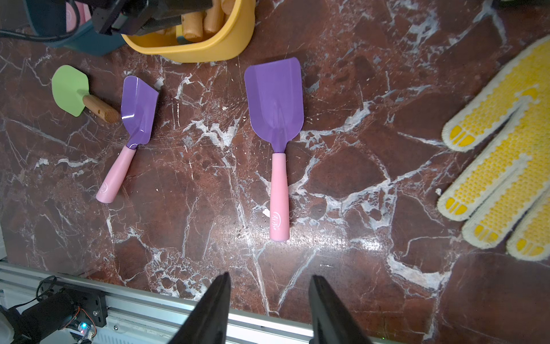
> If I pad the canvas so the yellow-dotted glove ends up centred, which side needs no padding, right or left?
left
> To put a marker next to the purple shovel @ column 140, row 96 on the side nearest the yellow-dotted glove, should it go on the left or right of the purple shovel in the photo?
right
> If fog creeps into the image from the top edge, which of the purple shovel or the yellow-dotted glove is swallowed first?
the purple shovel
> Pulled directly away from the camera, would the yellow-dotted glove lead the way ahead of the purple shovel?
no
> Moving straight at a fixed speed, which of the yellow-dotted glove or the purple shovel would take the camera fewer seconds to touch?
the yellow-dotted glove
